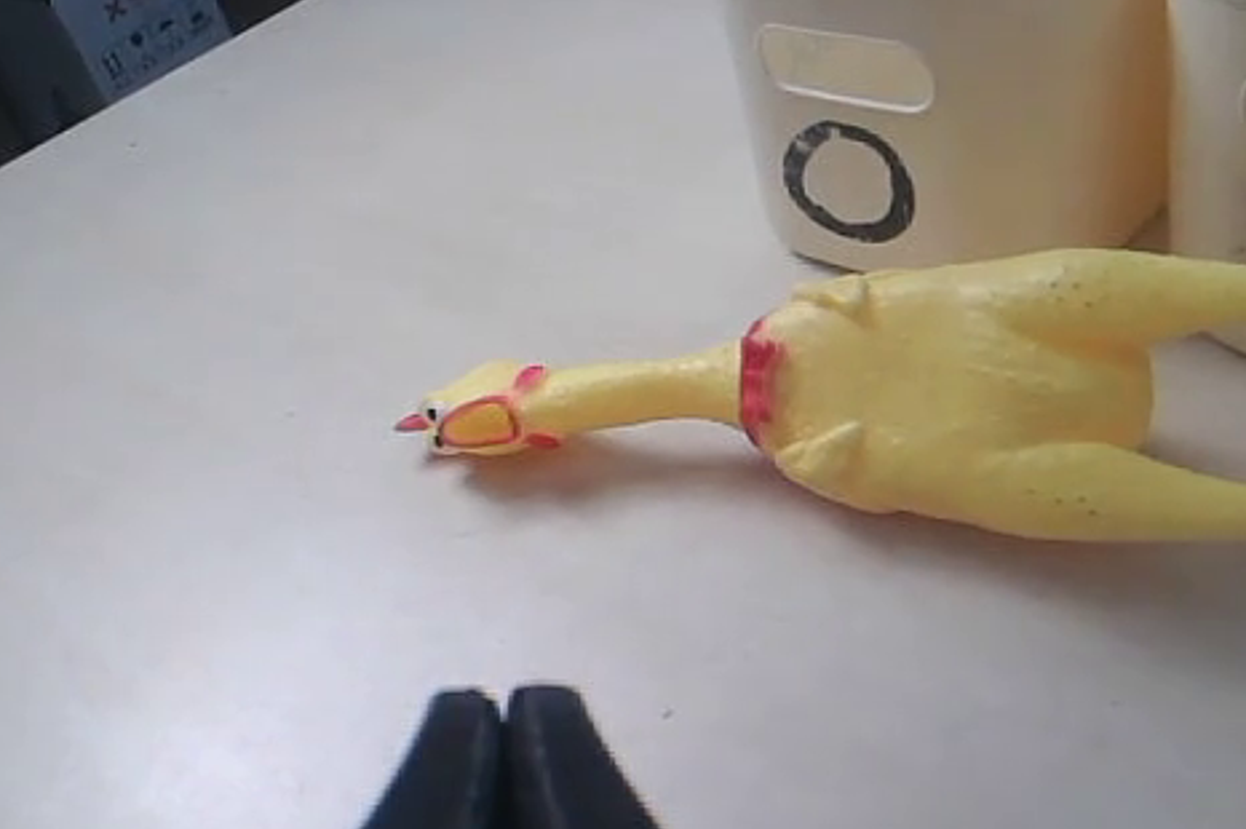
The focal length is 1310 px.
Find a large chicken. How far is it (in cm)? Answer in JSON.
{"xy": [937, 381], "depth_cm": 43.2}
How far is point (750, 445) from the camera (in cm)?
51.8
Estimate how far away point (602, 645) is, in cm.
45.6
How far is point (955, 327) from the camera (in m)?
0.43
